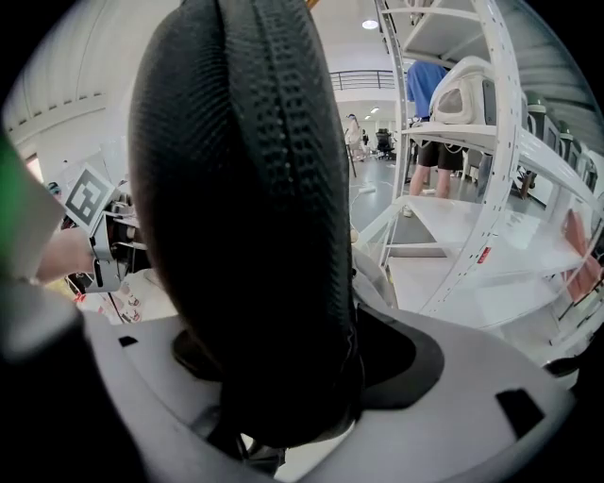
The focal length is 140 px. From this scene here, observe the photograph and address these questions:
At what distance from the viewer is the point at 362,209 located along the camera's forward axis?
143.9 cm

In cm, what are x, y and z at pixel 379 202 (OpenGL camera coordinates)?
(91.9, 40.8, -152.8)

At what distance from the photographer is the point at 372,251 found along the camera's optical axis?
1012 millimetres

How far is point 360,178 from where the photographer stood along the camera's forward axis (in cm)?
235.2

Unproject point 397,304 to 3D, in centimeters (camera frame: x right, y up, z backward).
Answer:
(59.0, -41.5, -72.9)

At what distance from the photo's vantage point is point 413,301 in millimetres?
689

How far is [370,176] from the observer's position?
94.95 inches

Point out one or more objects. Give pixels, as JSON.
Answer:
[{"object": "person", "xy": [432, 146]}, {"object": "backpack", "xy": [245, 216]}]

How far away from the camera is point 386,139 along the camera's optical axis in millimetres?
3702

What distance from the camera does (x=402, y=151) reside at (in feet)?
1.872

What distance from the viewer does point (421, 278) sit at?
0.793 metres
